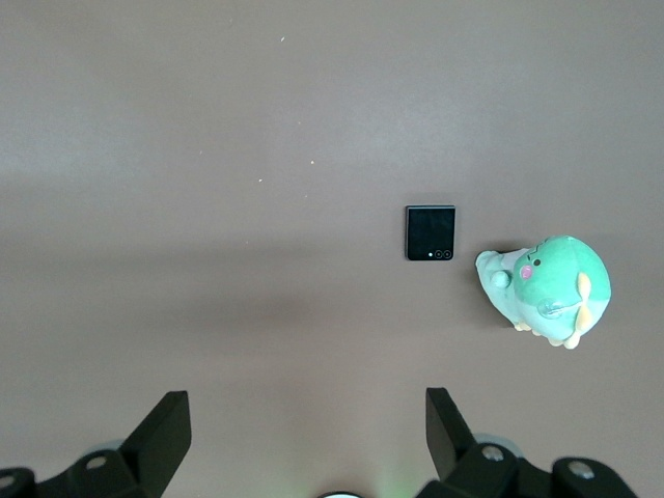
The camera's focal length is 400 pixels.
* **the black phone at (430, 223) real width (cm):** 7.2
